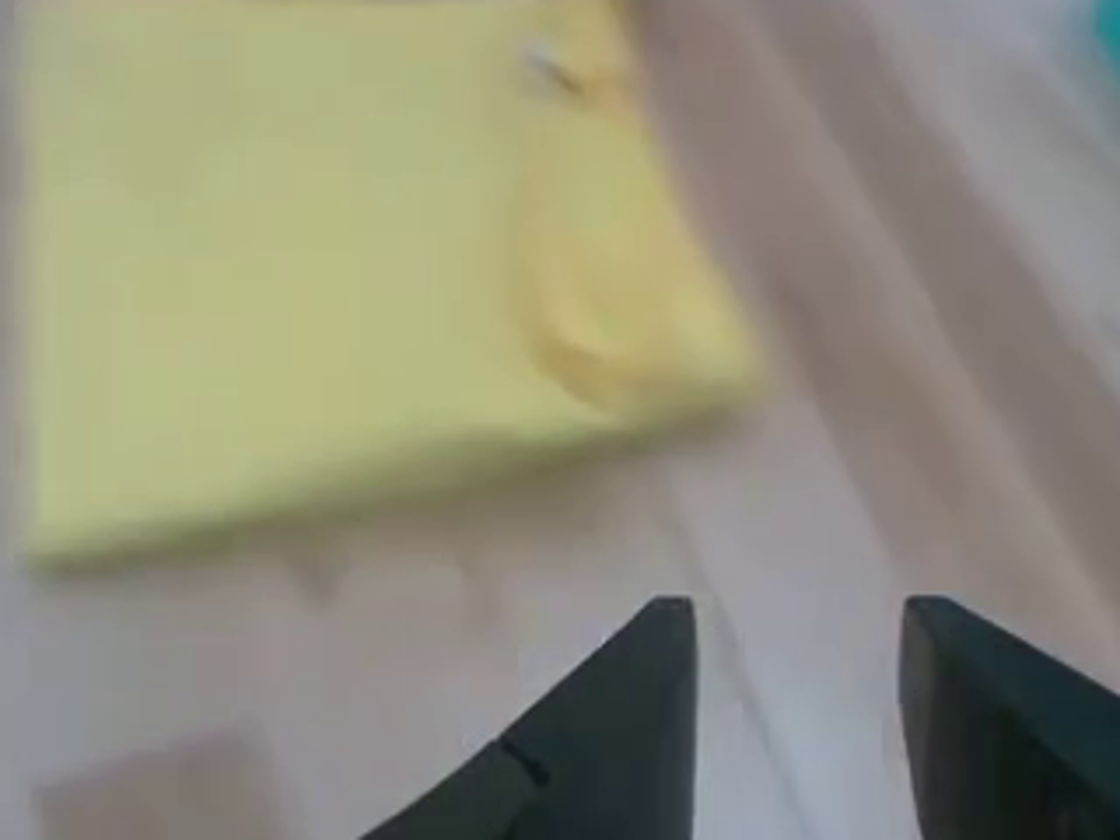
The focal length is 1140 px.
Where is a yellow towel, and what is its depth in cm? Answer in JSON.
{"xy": [372, 285], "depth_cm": 25.5}
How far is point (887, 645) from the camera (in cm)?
24.7
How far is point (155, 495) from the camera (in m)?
0.221
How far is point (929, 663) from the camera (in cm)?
9.5
